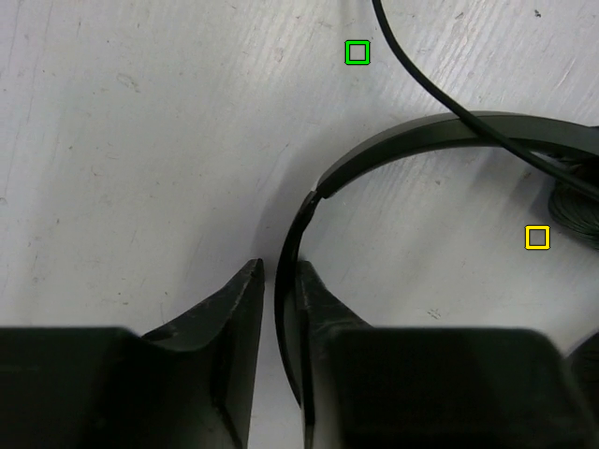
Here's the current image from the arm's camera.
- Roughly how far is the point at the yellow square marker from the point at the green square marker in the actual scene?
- 10.2 centimetres
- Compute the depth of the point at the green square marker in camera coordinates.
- 12.6 centimetres
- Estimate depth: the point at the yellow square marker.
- 14.7 centimetres
